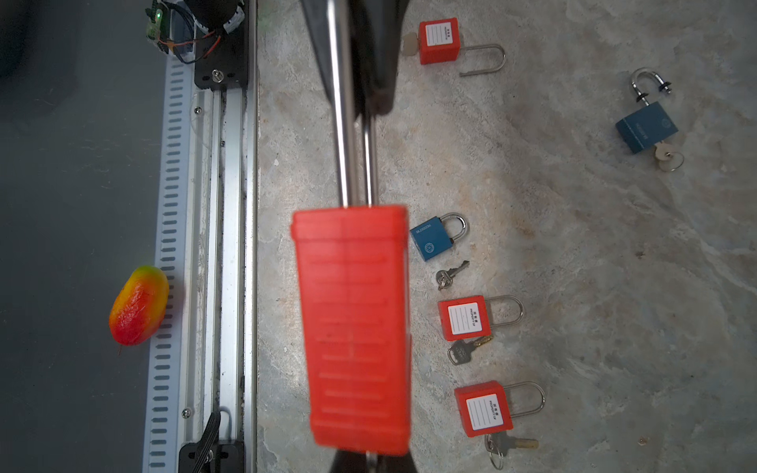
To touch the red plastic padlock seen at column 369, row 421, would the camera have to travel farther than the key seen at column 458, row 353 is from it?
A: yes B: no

B

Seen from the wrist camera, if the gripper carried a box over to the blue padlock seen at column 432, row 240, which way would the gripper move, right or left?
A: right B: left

A

